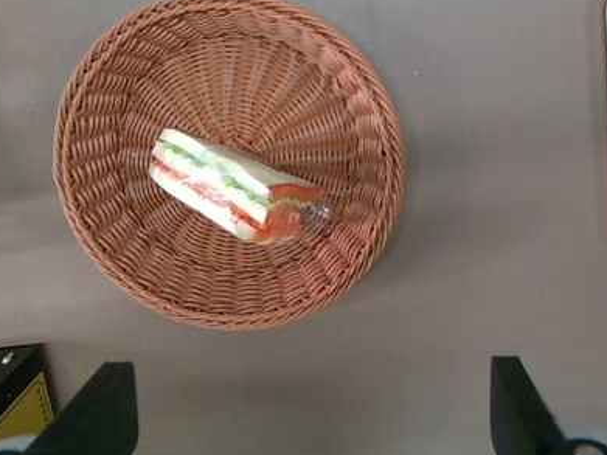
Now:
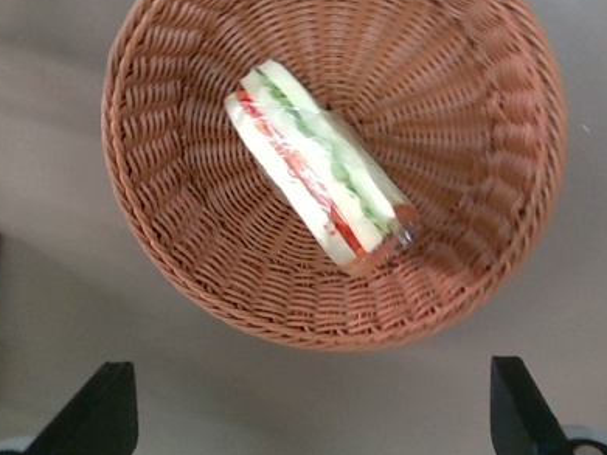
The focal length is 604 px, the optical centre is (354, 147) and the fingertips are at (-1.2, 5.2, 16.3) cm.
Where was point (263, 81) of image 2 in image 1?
[164, 145]
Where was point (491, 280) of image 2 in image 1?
[387, 211]
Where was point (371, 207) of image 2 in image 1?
[253, 192]
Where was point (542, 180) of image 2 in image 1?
[384, 124]
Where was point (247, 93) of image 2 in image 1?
[158, 158]
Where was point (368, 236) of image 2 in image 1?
[259, 213]
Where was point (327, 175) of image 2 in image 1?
[221, 186]
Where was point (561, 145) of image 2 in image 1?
[383, 94]
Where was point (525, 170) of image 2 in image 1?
[373, 123]
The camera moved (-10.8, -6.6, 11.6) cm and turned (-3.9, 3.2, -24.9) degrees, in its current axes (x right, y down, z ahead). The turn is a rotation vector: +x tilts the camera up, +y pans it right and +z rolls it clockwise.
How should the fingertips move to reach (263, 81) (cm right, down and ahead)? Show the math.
Match in image 1: (164, 145)
Lens distortion: small
Without the rotation = (164, 145) rotated by (3.9, -3.2, 24.9) degrees = (154, 15)
Parallax in x = 154 - 263 = -109 px
Pixels from centre = 154 - 354 = -200 px
Depth = (focal length × move right - pixels from centre × move ahead) / parallax = (604 × (-10.8) - (-200) × 11.6) / (-109) = (-6523.2 - (-2320)) / (-109) = -4203.2 / (-109) = 38.6 cm
Right of the camera = (x - centre x) × depth / focal length = (263 - 354) × 38.6 / 604 = -5.8 cm
Down from the camera = (y - centre y) × depth / focal length = (81 - 147) × 38.6 / 604 = -4.2 cm
From the fingertips = (right, down, depth) - fingertips = (-5.8, -4.2, 38.6) - (-1.2, 5.2, 16.3) = (-4.6, -9.4, 22.3) cm
Would closing now pinch that exact spot? no
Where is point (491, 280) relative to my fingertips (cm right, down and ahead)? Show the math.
Match in image 1: (387, 211)
Lens distortion: small
Without the rotation = (387, 211) rotated by (3.9, -3.2, 24.9) degrees = (333, 172)
Parallax in x = 333 - 491 = -158 px
Pixels from centre = 333 - 354 = -21 px
Depth = (focal length × move right - pixels from centre × move ahead) / parallax = (604 × (-10.8) - (-21) × 11.6) / (-158) = (-6523.2 - (-243.6)) / (-158) = -6279.6 / (-158) = 39.7 cm
Right of the camera = (x - centre x) × depth / focal length = (491 - 354) × 39.7 / 604 = 9.0 cm
Down from the camera = (y - centre y) × depth / focal length = (280 - 147) × 39.7 / 604 = 8.7 cm
From the fingertips = (right, down, depth) - fingertips = (9.0, 8.7, 39.7) - (-1.2, 5.2, 16.3) = (10.2, 3.5, 23.4) cm
Would closing now pinch that exact spot? no
